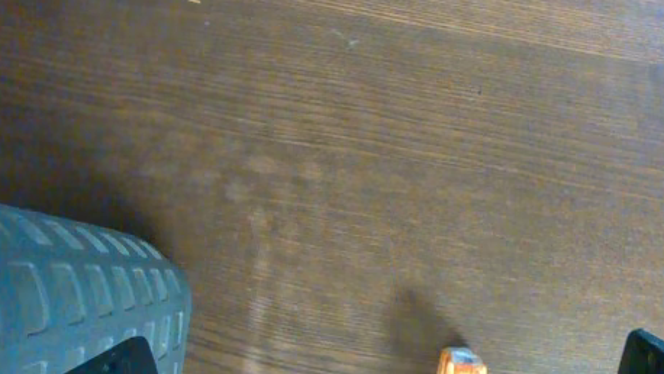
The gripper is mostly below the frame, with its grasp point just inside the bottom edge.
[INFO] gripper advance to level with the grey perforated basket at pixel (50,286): 6.2 centimeters.
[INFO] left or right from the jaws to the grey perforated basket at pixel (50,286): Left.
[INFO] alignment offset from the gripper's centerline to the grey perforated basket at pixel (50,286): 11.9 centimeters to the left; 2.9 centimeters down.
